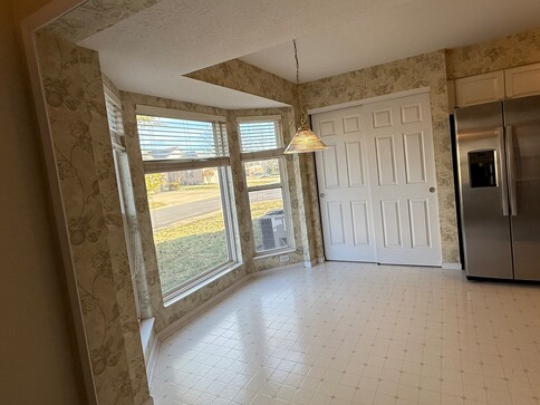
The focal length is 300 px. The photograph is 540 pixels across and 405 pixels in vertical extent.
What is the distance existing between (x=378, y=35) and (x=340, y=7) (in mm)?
1321

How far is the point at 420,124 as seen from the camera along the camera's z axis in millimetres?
3439

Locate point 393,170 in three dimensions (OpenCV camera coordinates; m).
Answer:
(1.57, -0.42, 3.69)

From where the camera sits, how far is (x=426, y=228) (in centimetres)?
360

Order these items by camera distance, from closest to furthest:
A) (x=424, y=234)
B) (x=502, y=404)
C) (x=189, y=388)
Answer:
(x=502, y=404), (x=189, y=388), (x=424, y=234)

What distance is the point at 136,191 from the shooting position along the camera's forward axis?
2.76 meters

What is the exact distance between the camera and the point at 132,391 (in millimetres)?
1752

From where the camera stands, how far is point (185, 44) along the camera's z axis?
1827mm

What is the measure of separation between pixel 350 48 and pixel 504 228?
2.36 metres

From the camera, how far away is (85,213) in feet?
5.00

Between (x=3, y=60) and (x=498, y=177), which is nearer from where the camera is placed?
(x=3, y=60)

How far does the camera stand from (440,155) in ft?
10.9

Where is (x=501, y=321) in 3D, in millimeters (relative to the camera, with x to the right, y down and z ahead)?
(1867, 954, 2344)

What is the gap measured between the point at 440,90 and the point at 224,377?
11.4 ft

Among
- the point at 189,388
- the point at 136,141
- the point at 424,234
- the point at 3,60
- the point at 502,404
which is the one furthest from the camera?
the point at 424,234

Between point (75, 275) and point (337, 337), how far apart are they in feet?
6.29

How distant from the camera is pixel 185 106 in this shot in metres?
3.29

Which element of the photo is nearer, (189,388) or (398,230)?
(189,388)

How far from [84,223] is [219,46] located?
129 cm

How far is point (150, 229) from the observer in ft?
9.41

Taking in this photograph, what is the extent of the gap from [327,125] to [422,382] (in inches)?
123

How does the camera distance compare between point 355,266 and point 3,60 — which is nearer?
point 3,60

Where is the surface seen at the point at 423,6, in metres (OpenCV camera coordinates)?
(1.16, -1.48, 2.13)
